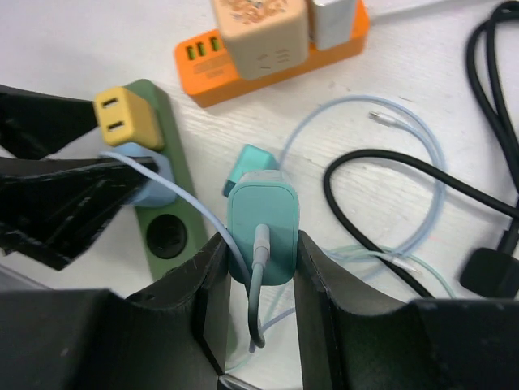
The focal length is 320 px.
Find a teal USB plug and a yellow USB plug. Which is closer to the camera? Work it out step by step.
Teal USB plug: at (262, 199), depth ~ 12.9 cm
Yellow USB plug: at (126, 118), depth ~ 22.1 cm
Comparison: 12.9 < 22.1
Closer: teal USB plug
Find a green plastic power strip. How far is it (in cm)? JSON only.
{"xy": [193, 229], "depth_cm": 26.1}
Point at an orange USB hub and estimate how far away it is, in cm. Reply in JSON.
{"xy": [209, 79], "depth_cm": 26.1}
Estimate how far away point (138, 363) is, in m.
0.050
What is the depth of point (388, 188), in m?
0.262
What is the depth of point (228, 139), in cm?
28.8
